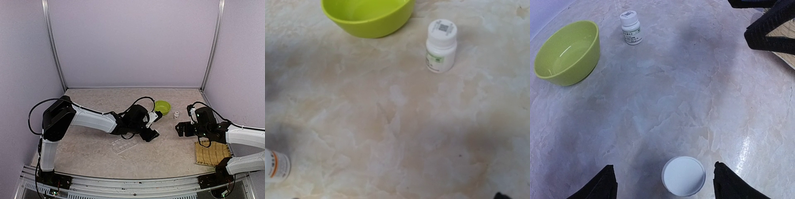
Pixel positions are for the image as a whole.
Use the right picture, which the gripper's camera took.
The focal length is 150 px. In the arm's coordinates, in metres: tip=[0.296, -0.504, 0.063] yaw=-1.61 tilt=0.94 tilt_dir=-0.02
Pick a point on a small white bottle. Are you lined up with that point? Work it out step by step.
Small white bottle: pixel (683, 175)
Going straight down, the gripper lands at: (664, 172)
Error right in the image ~ 0.013 m
Error up in the image ~ -0.002 m
Image right, in the arm's axes = (cos(yaw), sin(yaw)) = (cos(-1.61), sin(-1.61)) = (-0.039, -0.999)
Image up, in the arm's axes = (-sin(yaw), cos(yaw)) = (0.999, -0.039)
Move = error right * image right + error up * image up = 0.013 * (-0.039, -0.999) + (-0.002) * (0.999, -0.039) = (-0.003, -0.013) m
New position = tip + move = (0.296, -0.504) + (-0.003, -0.013) = (0.293, -0.517) m
Distance to move = sqrt((-0.003)**2 + (-0.013)**2) = 0.013 m
Lined up (within 0.02 m)? 0.013 < 0.02, so yes
